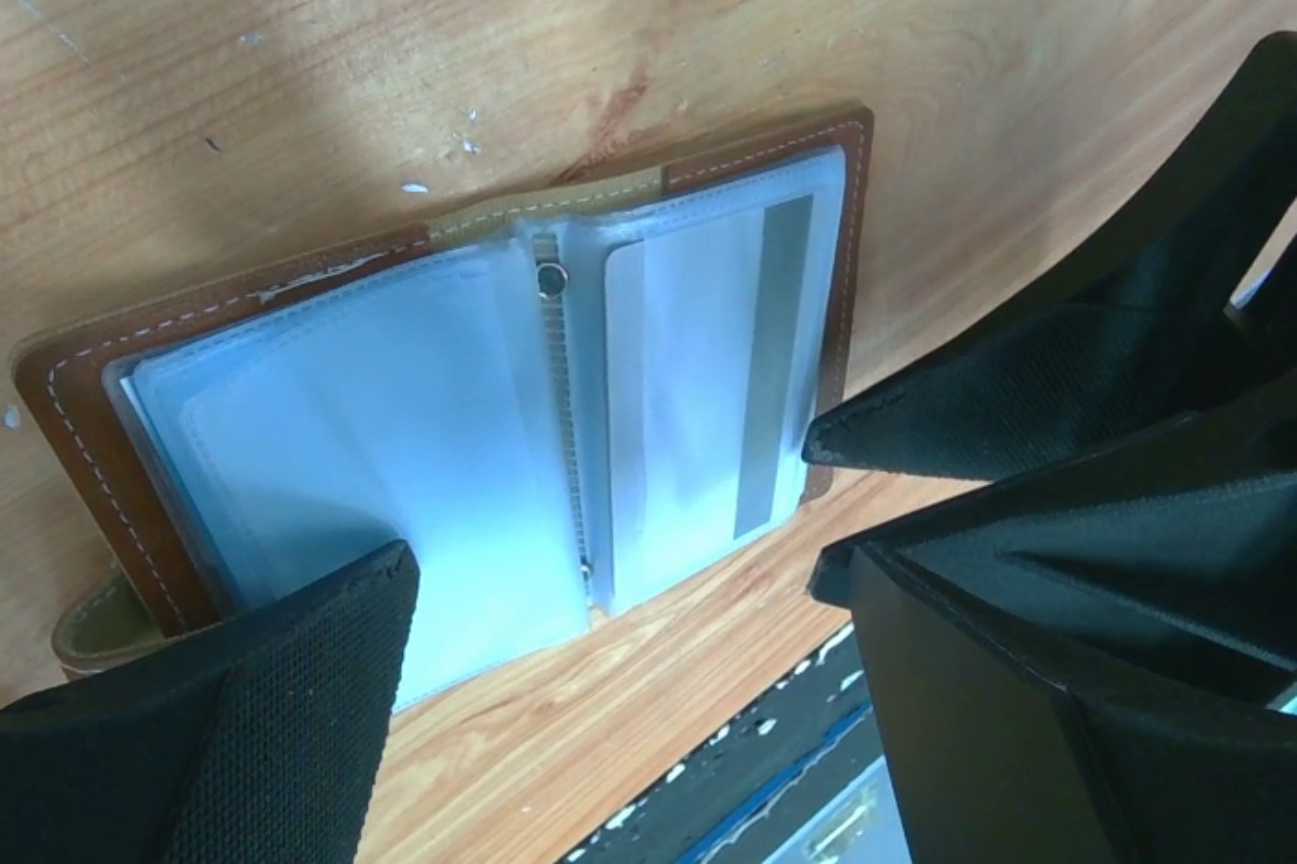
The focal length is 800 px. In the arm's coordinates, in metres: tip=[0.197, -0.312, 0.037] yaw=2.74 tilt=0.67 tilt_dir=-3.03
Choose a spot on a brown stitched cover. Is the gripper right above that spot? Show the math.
Brown stitched cover: at (58, 373)
Going straight down, the gripper lands at: (579, 501)
Error right in the picture ~ -0.076 m
Error up in the picture ~ 0.048 m
Picture right, in the arm's axes = (cos(yaw), sin(yaw)) = (cos(2.74), sin(2.74)) = (-0.920, 0.391)
Picture up, in the arm's axes = (-sin(yaw), cos(yaw)) = (-0.391, -0.920)
Move = error right * picture right + error up * picture up = -0.076 * (-0.920, 0.391) + 0.048 * (-0.391, -0.920) = (0.051, -0.074) m
Goal = tip + move = (0.197, -0.312) + (0.051, -0.074) = (0.248, -0.386) m
Length of the move = sqrt(0.051**2 + (-0.074)**2) = 0.090 m
Lined up (within 0.02 m)? 0.090 >= 0.02, so no
